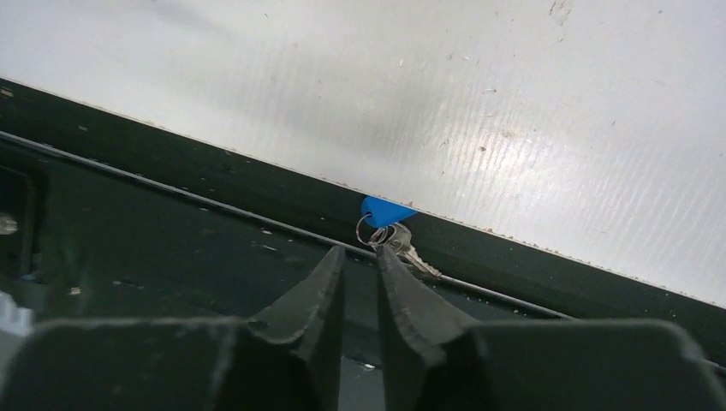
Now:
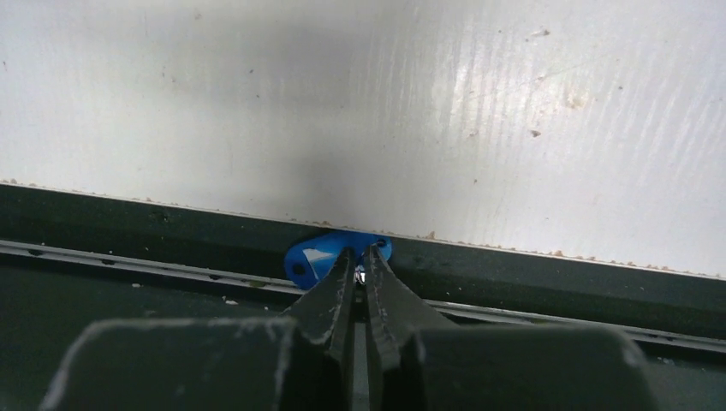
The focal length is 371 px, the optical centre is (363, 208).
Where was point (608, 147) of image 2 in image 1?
[525, 165]
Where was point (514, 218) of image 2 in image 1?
[464, 201]
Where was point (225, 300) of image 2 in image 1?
[262, 230]
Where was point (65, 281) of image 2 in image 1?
[155, 197]
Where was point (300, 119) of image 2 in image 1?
[342, 115]
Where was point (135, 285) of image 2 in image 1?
[203, 209]
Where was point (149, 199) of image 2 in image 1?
[233, 149]
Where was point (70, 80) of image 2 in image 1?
[207, 66]
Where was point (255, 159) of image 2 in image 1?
[308, 135]
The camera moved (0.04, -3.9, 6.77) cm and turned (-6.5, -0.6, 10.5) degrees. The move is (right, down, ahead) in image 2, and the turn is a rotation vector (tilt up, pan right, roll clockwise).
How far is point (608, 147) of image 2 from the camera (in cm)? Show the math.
Match in image 1: (525, 165)
Lens distortion: small
Corrected for the turn = (525, 165) rotated by (6.5, 0.6, -10.5) degrees = (519, 91)
Disparity in x = 519 − 608 = -89 px
Pixels from centre = 519 − 363 = 156 px
Depth = (focal length × move right − pixels from centre × move ahead) / disparity = (371 × 0.04 − 156 × 6.77) / (-89) = (14.84 − 1056.12) / (-89) = -1041.28 / (-89) = 11.7 cm
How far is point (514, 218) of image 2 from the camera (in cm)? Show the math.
Match in image 1: (464, 201)
Lens distortion: small
Corrected for the turn = (464, 201) rotated by (6.5, 0.6, -10.5) degrees = (462, 140)
Disparity in y = 140 − 218 = -78 px
Pixels from centre = 140 − 208 = -68 px
Depth = (focal length × move down − pixels from centre × move ahead) / disparity = (371 × (-3.9) − (-68) × 6.77) / (-78) = (-1446.9 − (-460.36)) / (-78) = -986.54 / (-78) = 12.6 cm
